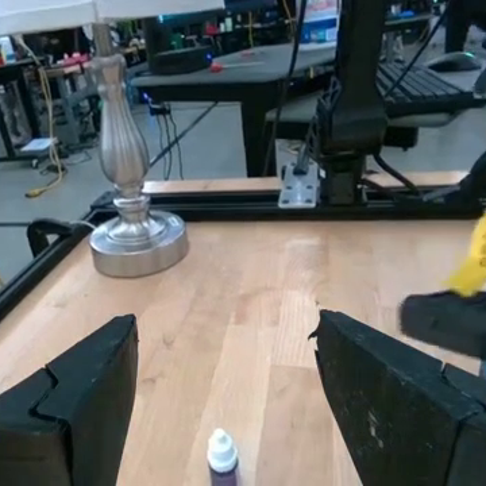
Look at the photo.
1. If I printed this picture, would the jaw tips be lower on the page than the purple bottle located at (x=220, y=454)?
No.
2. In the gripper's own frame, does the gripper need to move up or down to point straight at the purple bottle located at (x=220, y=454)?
Down.
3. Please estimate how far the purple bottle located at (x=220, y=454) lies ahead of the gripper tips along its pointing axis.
10.8 cm.
